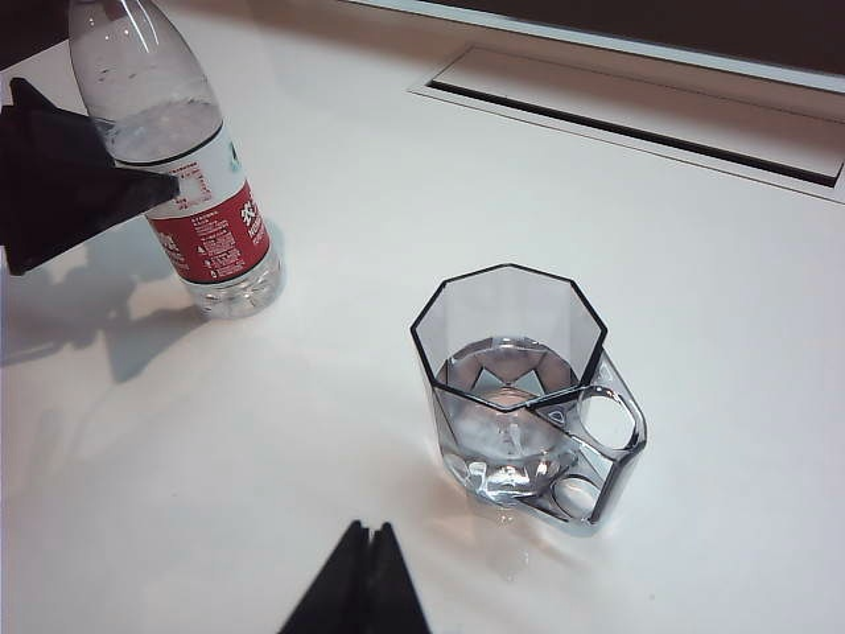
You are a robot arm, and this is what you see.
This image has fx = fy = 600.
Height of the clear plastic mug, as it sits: 10.3 cm
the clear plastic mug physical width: 8.0 cm
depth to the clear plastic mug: 22.8 cm
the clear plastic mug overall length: 13.1 cm
